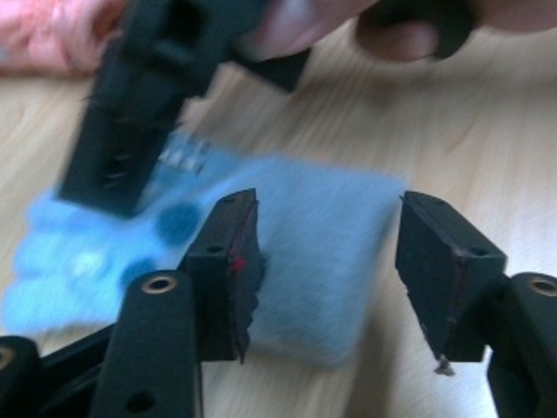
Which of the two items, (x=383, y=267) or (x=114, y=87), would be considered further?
(x=383, y=267)

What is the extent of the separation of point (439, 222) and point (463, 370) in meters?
0.052

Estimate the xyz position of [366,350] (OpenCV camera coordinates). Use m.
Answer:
(0.027, 0.043, 0.112)

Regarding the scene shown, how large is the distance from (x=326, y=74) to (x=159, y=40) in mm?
111

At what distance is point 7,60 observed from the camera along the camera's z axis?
0.206 metres

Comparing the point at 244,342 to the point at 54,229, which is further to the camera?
the point at 54,229

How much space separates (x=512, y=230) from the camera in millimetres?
125

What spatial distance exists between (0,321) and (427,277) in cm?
14.6

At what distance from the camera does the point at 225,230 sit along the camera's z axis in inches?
3.28

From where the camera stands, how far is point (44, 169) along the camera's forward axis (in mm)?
179

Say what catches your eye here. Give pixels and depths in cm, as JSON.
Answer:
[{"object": "small blue glove", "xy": [308, 262], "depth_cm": 11.7}]

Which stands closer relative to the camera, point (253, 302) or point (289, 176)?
point (253, 302)

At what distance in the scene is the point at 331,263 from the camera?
0.122m

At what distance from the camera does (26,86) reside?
22.0cm

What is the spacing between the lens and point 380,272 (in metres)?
0.125

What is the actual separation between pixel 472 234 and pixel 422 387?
5.4 cm

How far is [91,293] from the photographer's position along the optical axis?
120mm

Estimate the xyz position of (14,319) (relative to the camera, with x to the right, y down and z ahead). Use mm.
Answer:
(-88, 37, 128)
